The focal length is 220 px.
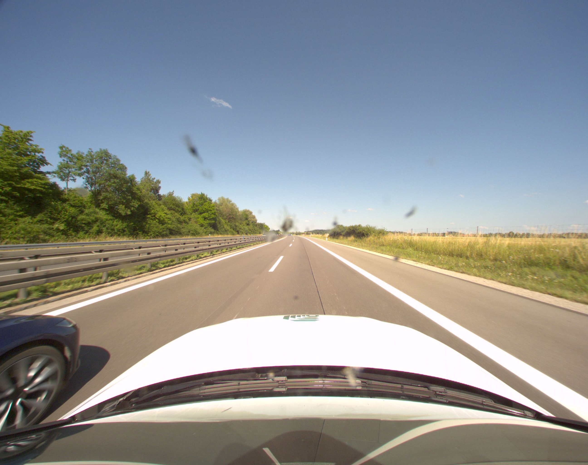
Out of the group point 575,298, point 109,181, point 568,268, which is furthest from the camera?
point 109,181

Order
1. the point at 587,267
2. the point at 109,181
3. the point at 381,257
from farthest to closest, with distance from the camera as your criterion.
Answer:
1. the point at 109,181
2. the point at 381,257
3. the point at 587,267

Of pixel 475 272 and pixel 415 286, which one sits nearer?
pixel 415 286

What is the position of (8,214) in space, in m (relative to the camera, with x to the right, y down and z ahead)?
(-25.15, -1.46, 19.13)

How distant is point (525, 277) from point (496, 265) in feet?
5.45

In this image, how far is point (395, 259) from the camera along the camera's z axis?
12604mm

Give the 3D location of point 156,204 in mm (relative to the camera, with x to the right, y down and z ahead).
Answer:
(-26968, -5066, 41929)

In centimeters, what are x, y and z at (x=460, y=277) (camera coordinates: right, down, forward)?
(548, 154, 743)

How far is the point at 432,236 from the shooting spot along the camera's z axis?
15608 millimetres

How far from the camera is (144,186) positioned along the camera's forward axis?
35797mm

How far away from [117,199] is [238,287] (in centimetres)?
3243

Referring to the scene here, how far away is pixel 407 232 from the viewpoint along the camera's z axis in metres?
20.3

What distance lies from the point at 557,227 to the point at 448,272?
17.6ft

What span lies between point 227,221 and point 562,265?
8002 centimetres

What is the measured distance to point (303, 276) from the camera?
7.75 metres

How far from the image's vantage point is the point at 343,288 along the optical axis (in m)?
6.01

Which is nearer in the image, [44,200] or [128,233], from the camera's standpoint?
[44,200]

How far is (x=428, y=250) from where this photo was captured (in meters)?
14.7

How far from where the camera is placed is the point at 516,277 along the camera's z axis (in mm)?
6716

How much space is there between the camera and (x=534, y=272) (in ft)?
24.9

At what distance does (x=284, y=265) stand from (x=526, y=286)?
822 cm

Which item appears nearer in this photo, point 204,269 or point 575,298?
point 575,298

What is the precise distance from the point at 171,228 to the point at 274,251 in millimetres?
31078
